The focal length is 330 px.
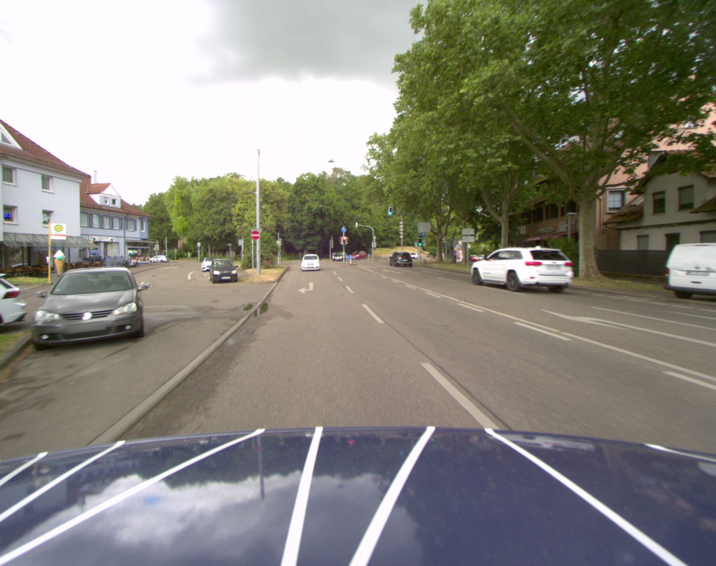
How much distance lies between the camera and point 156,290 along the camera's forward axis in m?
16.5

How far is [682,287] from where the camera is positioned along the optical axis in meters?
12.4

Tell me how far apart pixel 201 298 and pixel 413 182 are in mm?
18860

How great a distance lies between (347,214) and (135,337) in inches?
2630

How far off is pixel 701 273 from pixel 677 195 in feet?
41.7

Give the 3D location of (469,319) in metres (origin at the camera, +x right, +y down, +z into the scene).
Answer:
(2.64, 0.86, 8.58)

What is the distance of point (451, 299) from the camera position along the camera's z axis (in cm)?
1210

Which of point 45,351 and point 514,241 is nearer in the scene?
point 45,351

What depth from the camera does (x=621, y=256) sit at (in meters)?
23.4

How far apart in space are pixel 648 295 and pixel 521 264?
5533mm

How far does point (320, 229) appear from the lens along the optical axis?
206ft

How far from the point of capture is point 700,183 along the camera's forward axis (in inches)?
780

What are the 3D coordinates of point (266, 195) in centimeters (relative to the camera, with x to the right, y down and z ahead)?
(-1169, -1093, 3954)

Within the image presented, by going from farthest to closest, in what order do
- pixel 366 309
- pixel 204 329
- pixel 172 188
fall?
1. pixel 172 188
2. pixel 366 309
3. pixel 204 329

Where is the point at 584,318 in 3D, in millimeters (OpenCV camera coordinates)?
(5266, 812, 8661)

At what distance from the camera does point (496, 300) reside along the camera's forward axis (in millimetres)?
11817

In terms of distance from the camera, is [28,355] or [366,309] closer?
[28,355]

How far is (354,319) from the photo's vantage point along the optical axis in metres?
8.87

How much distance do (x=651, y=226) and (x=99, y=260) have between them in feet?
169

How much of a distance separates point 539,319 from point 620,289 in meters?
10.5

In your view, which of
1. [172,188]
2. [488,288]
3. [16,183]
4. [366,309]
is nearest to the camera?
[366,309]

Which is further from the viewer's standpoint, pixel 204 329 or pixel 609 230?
pixel 609 230

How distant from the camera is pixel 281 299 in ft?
42.9
